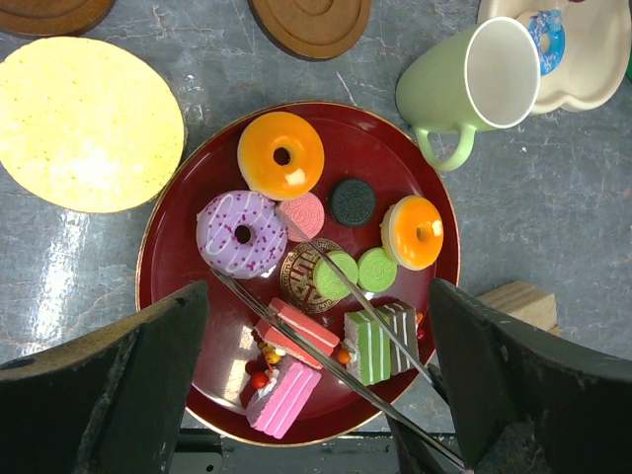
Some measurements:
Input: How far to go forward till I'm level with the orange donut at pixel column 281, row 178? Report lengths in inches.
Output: 5.7 in
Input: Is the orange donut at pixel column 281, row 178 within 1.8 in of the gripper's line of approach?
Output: No
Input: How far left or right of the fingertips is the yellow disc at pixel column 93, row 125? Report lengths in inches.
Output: Left: 5.5 in
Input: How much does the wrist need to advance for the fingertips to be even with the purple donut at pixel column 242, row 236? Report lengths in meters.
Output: 0.116 m
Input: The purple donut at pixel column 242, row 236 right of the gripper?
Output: No
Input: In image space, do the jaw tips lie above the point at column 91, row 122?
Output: No
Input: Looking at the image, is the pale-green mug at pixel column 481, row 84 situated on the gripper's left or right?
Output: Right
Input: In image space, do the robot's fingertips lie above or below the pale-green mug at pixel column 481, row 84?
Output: Below
